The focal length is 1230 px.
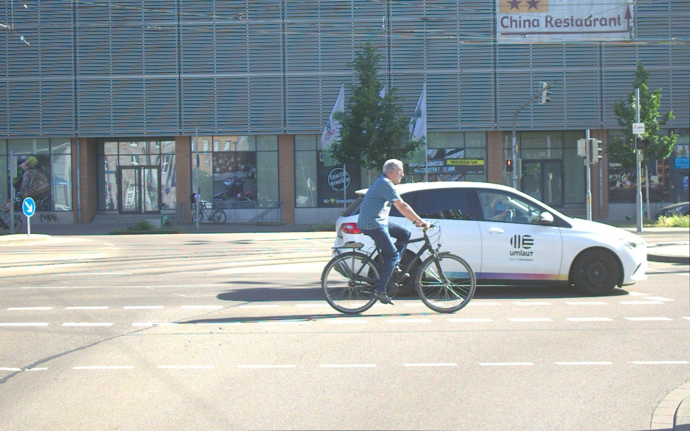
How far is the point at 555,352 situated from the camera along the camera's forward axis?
37.7 feet

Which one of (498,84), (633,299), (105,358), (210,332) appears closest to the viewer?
(105,358)

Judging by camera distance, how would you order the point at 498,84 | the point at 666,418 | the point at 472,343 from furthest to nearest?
the point at 498,84 → the point at 472,343 → the point at 666,418

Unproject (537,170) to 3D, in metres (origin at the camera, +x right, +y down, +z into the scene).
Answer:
(10.28, -2.17, 65.13)

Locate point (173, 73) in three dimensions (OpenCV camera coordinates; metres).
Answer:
(-8.66, -6.98, 63.00)

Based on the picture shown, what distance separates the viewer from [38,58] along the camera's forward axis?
6332 cm

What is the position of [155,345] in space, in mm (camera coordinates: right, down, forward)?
(-1800, 1280, 11808)

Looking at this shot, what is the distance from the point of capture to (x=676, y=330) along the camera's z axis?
13.1 m

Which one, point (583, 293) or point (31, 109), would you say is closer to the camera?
point (583, 293)

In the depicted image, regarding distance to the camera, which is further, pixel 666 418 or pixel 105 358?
pixel 105 358

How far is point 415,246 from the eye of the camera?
14.4 meters

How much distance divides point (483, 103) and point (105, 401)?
5476 cm

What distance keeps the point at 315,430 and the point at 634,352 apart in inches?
183

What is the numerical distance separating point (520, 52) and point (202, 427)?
56.1m

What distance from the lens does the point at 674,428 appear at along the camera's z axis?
8022 millimetres

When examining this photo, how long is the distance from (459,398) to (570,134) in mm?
57314

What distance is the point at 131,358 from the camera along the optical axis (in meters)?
11.0

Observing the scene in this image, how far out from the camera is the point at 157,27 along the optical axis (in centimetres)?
6314

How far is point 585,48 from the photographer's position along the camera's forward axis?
6227 centimetres

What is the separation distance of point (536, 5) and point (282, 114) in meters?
13.9

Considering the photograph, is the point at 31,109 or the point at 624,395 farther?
the point at 31,109

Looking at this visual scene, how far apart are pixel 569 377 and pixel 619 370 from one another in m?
0.66

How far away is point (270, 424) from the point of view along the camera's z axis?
8.09m
